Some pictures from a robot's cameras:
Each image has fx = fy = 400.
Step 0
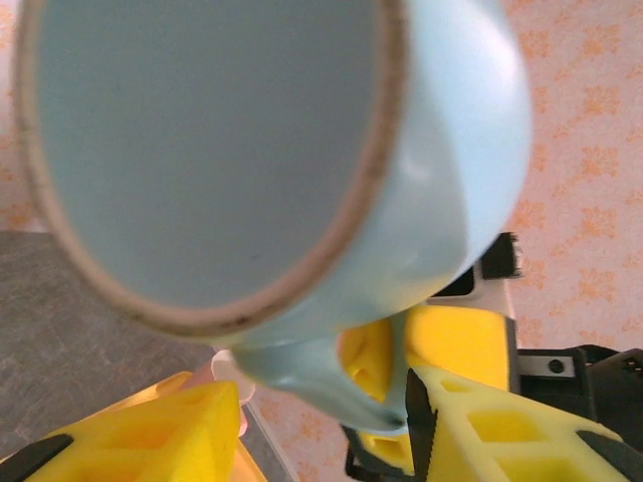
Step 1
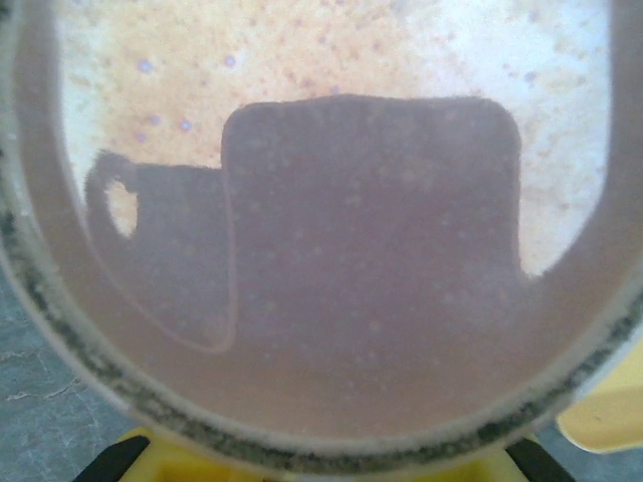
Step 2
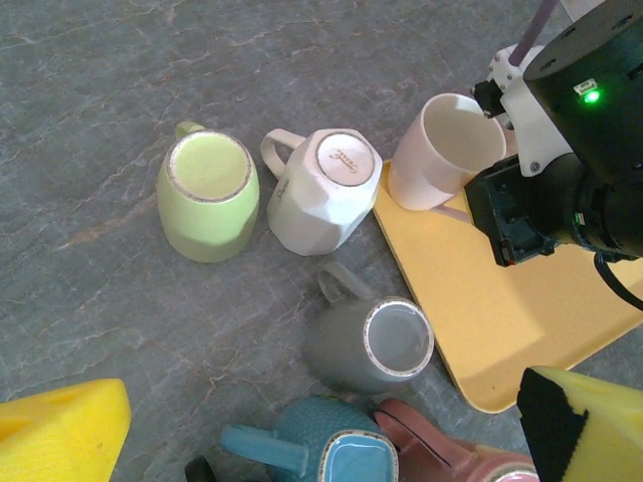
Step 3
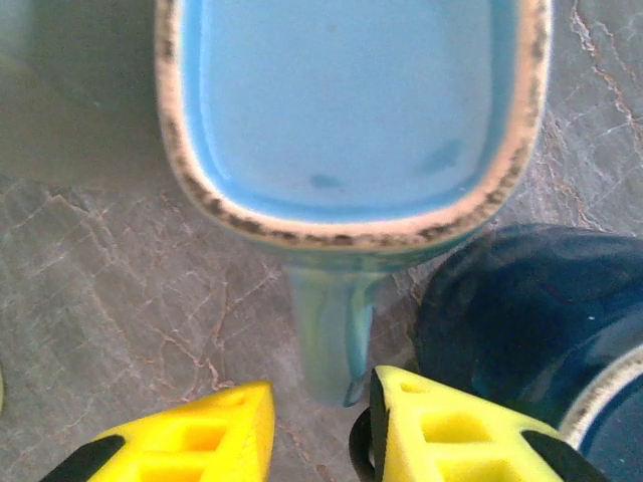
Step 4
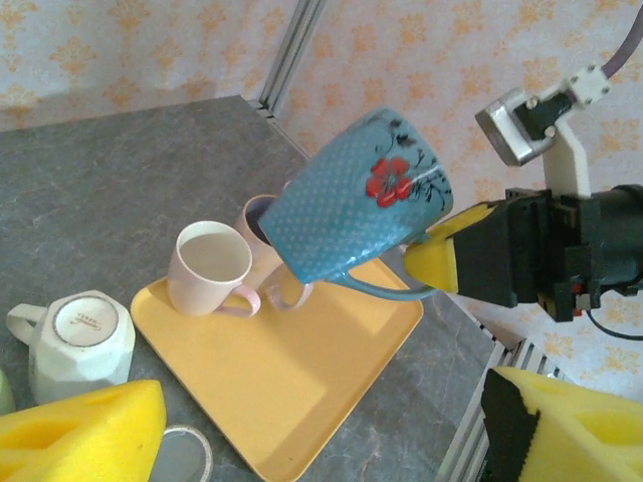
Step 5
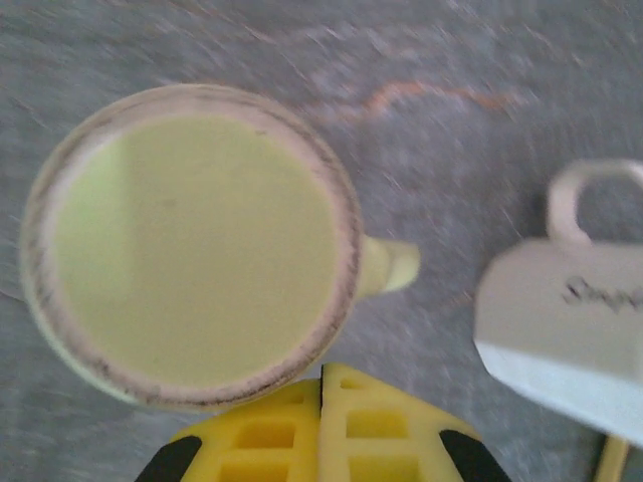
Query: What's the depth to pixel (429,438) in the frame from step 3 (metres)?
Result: Pixel (429,438) in the frame from step 3 lies at roughly 0.069 m from the camera.
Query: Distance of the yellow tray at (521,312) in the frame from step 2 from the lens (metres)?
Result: The yellow tray at (521,312) in the frame from step 2 sits 0.417 m from the camera.
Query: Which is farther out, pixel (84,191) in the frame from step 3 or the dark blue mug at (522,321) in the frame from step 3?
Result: Between pixel (84,191) in the frame from step 3 and the dark blue mug at (522,321) in the frame from step 3, the object deeper in the scene is pixel (84,191) in the frame from step 3.
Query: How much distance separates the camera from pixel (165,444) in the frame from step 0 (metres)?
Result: Pixel (165,444) in the frame from step 0 appears at a camera distance of 0.063 m.
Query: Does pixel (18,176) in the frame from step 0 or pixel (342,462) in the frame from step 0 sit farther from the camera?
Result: Checking pixel (18,176) in the frame from step 0 against pixel (342,462) in the frame from step 0, the farther from the camera turns out to be pixel (342,462) in the frame from step 0.
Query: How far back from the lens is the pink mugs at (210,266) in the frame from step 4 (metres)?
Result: The pink mugs at (210,266) in the frame from step 4 appears at a camera distance of 0.465 m.
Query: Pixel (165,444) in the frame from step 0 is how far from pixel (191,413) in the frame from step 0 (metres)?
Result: Pixel (191,413) in the frame from step 0 and pixel (165,444) in the frame from step 0 sit about 0.011 m from each other.
